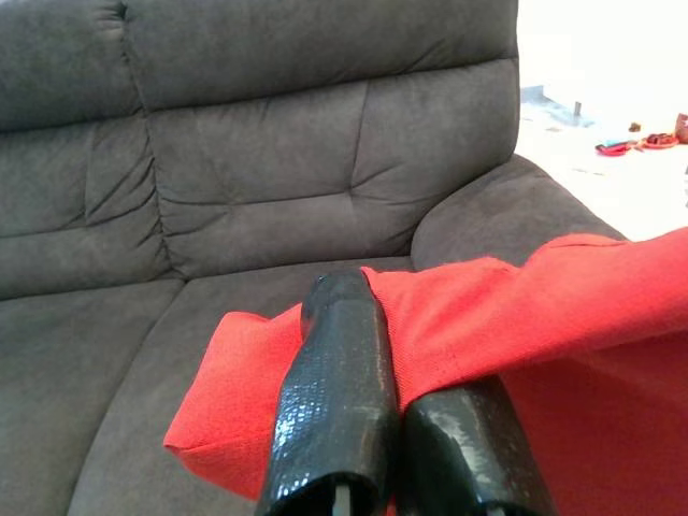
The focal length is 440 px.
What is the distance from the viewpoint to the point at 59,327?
29.40 inches

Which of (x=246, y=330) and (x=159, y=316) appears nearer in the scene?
(x=246, y=330)

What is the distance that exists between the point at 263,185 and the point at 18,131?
0.47 metres

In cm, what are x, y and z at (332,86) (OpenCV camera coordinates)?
(-2.2, -30.0, 77.9)

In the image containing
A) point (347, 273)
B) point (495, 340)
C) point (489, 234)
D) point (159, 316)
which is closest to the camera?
point (495, 340)

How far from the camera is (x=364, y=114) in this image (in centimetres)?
77.3

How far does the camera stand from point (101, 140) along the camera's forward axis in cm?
82.2

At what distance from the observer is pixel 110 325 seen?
0.74 metres

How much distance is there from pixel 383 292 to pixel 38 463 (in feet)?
2.04

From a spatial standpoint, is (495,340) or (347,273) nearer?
(495,340)

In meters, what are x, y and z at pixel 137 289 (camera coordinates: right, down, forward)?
(-0.404, 0.068, 0.849)

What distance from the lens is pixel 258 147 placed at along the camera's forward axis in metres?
0.79

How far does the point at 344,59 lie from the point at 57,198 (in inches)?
23.49

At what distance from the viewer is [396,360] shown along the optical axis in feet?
0.21

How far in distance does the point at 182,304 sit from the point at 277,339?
0.74 meters

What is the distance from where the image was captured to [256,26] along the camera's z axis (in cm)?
71.5

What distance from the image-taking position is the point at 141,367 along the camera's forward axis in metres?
0.63

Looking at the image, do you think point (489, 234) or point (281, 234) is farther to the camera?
point (281, 234)

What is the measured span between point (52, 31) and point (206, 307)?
52.9 centimetres

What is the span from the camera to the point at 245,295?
2.478 feet

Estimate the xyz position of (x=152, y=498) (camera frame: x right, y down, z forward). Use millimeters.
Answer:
(-208, 263, 469)

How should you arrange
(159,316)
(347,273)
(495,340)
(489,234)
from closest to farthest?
(495,340) < (347,273) < (489,234) < (159,316)

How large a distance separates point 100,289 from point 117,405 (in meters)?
0.35
